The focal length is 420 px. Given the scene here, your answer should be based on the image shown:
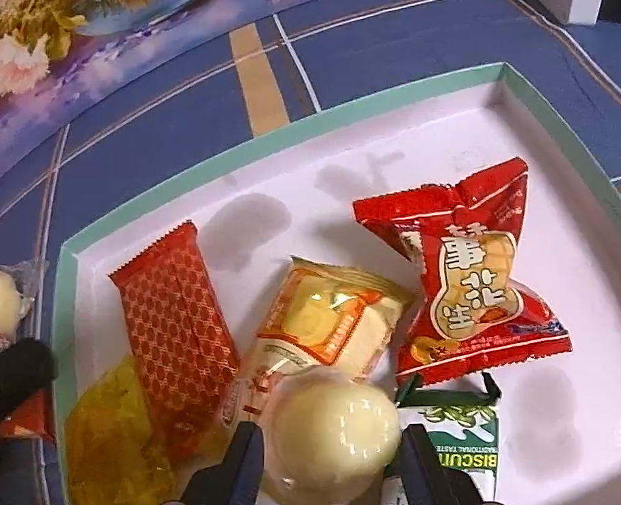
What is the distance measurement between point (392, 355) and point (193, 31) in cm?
34.0

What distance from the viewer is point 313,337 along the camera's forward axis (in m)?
0.147

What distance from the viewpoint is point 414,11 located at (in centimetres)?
29.3

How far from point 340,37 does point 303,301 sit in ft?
0.781

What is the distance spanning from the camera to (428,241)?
13.6 cm

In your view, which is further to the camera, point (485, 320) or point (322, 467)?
point (485, 320)

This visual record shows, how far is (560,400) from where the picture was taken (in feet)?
0.460

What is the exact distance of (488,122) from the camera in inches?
8.53

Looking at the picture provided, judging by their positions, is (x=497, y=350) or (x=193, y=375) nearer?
(x=497, y=350)

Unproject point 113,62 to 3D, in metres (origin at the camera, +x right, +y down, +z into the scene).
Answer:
(-0.188, -0.191, 0.343)

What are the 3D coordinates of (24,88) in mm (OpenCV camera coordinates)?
(-288, -180, 329)

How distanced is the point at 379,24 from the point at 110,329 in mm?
290

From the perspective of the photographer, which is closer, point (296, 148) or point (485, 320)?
point (485, 320)

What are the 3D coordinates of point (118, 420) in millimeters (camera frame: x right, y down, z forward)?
(-89, 74, 165)

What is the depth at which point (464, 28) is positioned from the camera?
269mm

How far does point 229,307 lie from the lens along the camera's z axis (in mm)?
205

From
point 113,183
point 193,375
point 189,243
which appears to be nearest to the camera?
point 193,375

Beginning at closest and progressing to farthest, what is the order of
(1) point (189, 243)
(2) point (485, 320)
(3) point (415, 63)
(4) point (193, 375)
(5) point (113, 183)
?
(2) point (485, 320) → (4) point (193, 375) → (1) point (189, 243) → (3) point (415, 63) → (5) point (113, 183)

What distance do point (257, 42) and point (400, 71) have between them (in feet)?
0.450

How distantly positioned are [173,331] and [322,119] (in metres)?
0.133

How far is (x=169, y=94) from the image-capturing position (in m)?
0.326

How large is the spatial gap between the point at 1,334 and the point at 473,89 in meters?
0.340

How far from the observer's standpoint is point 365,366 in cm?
15.3
